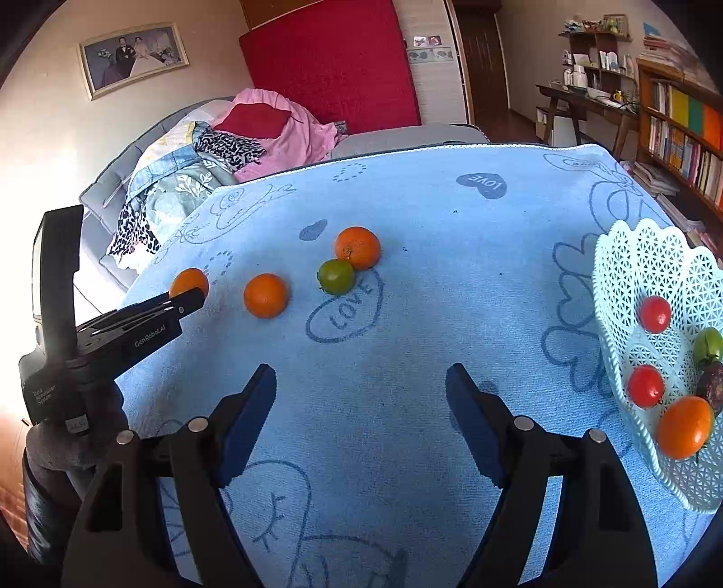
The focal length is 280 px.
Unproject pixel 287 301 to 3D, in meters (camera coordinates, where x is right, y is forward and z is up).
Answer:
(-0.061, 0.233, -0.004)

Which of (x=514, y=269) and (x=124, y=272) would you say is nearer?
(x=514, y=269)

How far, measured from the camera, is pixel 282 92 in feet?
8.130

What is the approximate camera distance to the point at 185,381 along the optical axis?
0.669 ft

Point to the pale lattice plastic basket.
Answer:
(651, 267)

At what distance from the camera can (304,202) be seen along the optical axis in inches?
14.22

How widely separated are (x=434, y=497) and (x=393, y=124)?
310.4cm

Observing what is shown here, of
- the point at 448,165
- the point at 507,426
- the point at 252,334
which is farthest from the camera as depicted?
the point at 448,165

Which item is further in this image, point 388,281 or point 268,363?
point 388,281

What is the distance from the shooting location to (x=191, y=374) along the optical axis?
209 millimetres

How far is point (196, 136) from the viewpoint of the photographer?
1.095 metres

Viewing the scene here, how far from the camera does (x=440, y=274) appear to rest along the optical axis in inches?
8.72

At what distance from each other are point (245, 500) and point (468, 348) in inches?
7.04

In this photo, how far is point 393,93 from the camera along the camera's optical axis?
7.511 ft

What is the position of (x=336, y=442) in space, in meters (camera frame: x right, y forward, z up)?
(-0.013, 0.152, -0.088)

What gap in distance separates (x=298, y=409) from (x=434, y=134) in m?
1.953

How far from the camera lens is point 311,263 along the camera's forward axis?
0.887 feet

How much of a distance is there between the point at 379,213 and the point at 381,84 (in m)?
2.851
